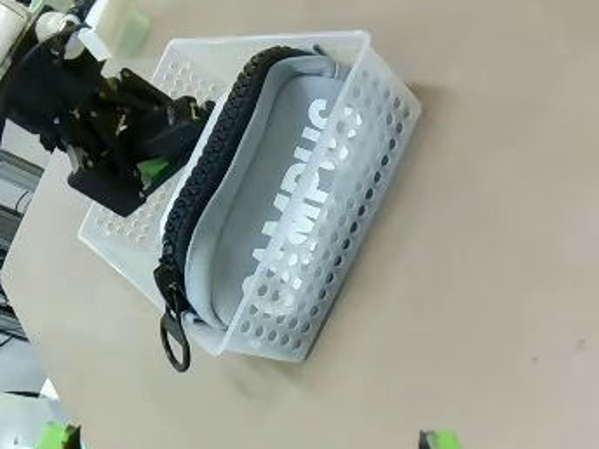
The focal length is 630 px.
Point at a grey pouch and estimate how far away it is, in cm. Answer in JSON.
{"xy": [222, 207], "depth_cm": 39.2}
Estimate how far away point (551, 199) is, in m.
0.301
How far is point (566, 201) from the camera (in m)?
0.293
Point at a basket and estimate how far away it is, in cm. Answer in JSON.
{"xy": [350, 148], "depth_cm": 37.3}
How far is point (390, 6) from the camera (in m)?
0.463
